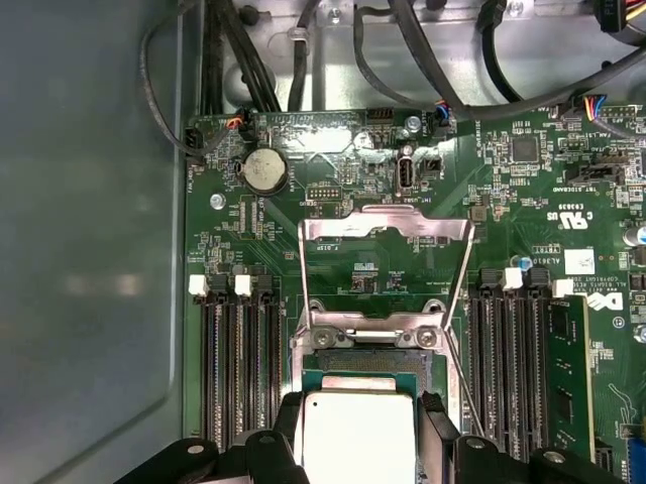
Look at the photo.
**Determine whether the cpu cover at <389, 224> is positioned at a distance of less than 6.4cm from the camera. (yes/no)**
No.

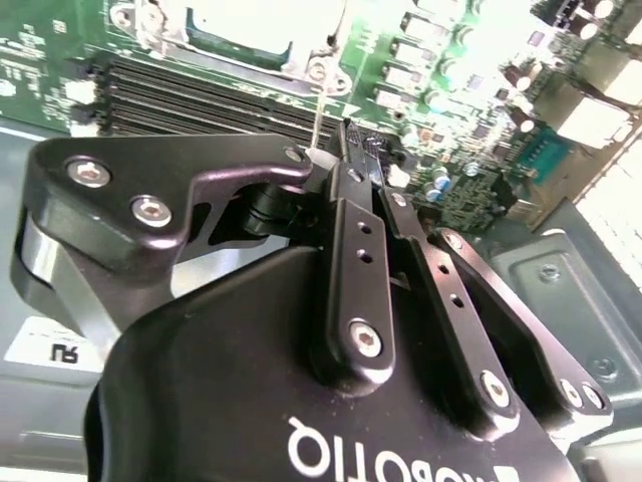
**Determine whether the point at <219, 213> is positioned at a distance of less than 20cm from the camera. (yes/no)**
Yes.

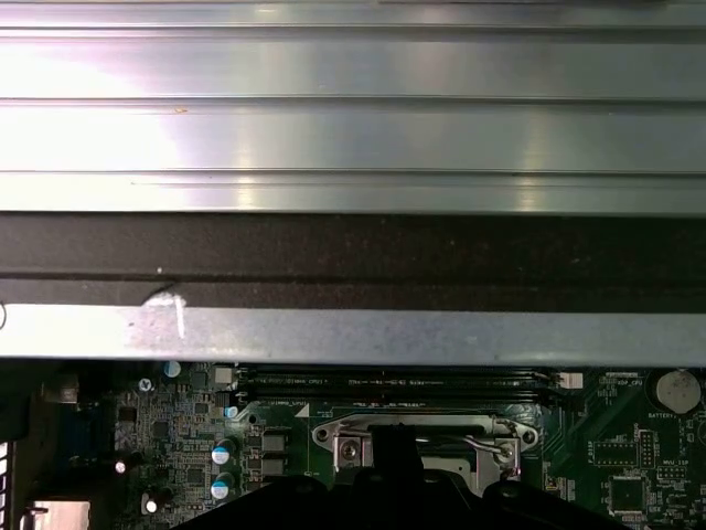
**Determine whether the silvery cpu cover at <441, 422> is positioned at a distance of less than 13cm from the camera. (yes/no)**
No.

